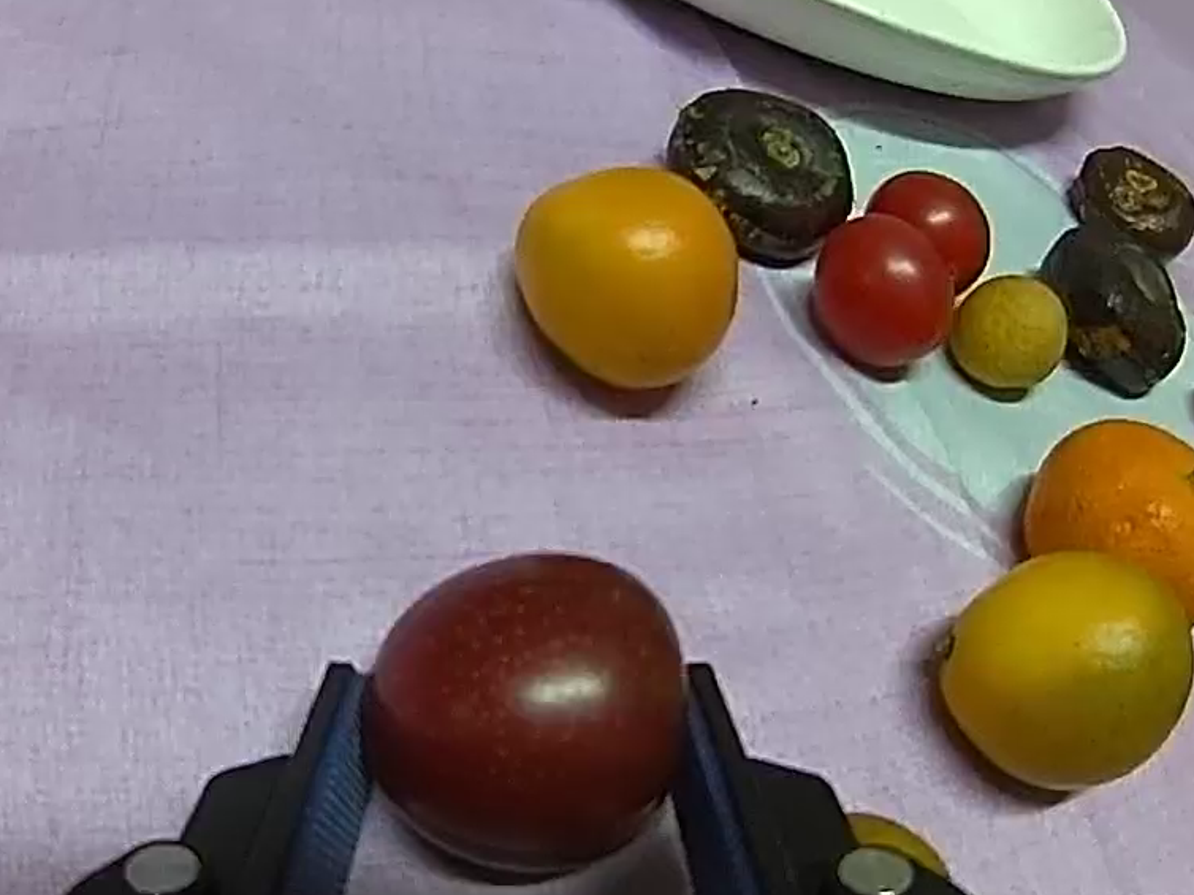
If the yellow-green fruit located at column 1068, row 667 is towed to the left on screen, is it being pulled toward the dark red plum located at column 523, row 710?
yes

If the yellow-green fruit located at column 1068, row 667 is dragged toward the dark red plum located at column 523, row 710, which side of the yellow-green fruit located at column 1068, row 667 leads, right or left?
left

